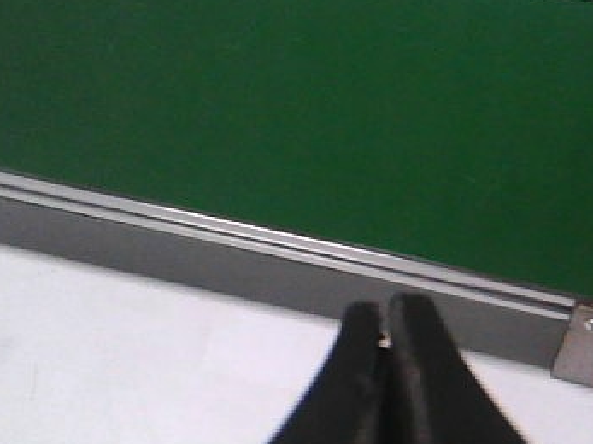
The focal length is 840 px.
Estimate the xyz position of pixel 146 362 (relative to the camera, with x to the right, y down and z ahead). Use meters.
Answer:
(-0.063, 0.059, 0.375)

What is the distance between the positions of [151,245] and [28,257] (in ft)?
0.253

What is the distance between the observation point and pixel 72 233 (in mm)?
374

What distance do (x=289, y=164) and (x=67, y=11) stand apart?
13.6 cm

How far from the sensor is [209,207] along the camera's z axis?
0.328 metres

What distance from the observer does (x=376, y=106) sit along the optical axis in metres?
0.345

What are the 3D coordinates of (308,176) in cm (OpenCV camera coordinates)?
(0.5, -1.8, 33.1)

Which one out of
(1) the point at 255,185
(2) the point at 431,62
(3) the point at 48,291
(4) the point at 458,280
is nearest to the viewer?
(4) the point at 458,280

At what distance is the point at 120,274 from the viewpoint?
1.306 feet

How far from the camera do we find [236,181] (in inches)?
13.11

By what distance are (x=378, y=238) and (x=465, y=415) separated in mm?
230

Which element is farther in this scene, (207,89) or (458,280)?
(207,89)

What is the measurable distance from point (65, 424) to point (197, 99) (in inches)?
5.59

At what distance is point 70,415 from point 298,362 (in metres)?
0.094

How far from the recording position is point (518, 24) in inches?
14.17

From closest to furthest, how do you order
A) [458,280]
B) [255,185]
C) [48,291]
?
1. [458,280]
2. [255,185]
3. [48,291]

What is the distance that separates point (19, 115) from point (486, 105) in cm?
19.3

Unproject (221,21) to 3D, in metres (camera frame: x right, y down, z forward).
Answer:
(-0.034, -0.090, 0.377)

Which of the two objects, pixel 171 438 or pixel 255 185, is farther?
pixel 171 438

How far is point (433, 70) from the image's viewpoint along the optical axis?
35.2cm

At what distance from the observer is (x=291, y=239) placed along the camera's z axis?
1.052 feet

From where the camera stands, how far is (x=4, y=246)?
41.2 centimetres
